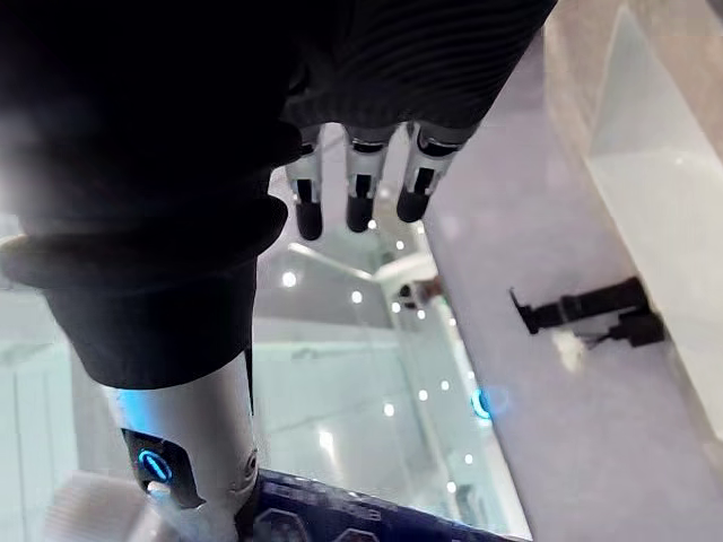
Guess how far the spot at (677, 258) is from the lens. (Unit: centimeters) 47.9 cm.
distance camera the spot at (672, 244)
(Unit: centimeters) 48.2 cm.
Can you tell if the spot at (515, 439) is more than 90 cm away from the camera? No.
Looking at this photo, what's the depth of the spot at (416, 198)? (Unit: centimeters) 15.3 cm.
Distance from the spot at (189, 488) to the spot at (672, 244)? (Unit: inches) 25.4 in.
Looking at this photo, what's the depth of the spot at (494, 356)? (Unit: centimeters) 70.8 cm.
